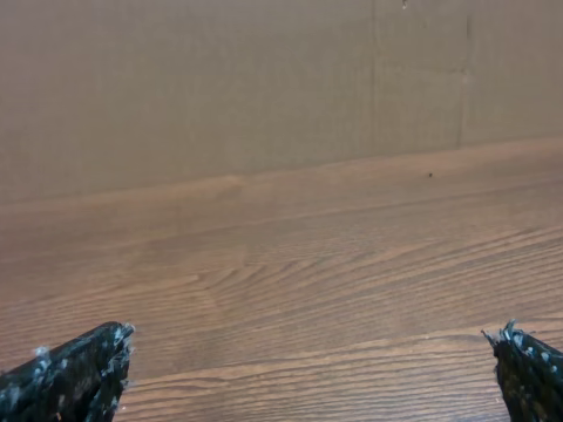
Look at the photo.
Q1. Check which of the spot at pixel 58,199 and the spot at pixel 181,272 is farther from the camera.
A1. the spot at pixel 58,199

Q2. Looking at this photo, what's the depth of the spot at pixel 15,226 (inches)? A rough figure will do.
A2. The spot at pixel 15,226 sits about 23 inches away.

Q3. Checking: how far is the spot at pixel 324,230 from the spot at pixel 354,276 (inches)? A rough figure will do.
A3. Close to 4 inches.

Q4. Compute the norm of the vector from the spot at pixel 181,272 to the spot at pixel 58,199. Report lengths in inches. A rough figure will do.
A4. Close to 13 inches.

